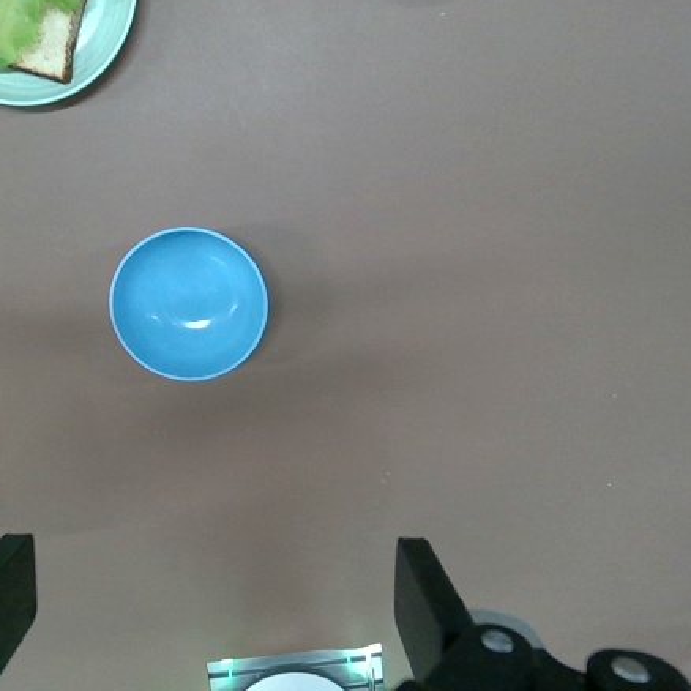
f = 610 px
- Which way should the blue bowl located at x=186, y=297 be pushed to move it toward the nearest side edge of the photo, right or left?
- Left
- Suppose the blue bowl located at x=186, y=297 gets flicked horizontally so it crosses the whole picture before leaving. Does it go left or right?
- Right
